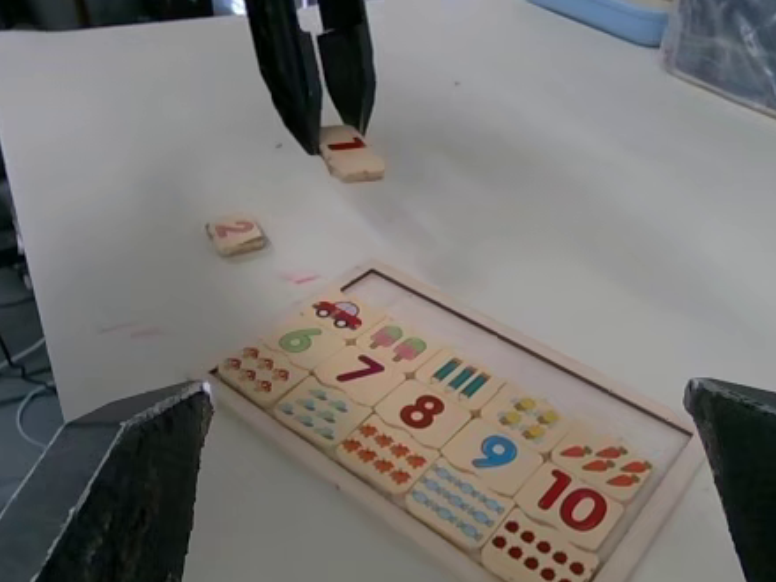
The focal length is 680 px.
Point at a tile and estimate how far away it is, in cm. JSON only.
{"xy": [528, 556], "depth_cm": 24.2}
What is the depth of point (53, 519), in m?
0.06
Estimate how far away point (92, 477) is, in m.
0.07
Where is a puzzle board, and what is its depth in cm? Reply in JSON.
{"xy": [538, 487], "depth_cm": 26.5}
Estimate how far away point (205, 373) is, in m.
0.31
